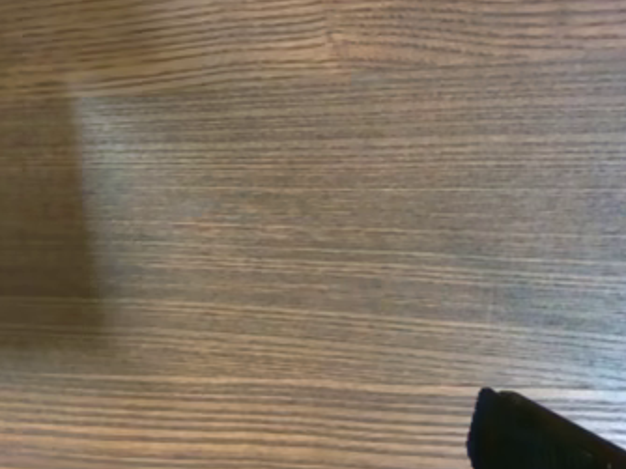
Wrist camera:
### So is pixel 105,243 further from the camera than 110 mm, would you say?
Yep.

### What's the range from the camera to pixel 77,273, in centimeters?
24.1 cm.

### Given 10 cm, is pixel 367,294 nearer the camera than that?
Nope.

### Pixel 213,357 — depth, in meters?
0.248 m.

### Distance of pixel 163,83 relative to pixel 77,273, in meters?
0.087 m.

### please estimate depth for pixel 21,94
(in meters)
0.221 m.

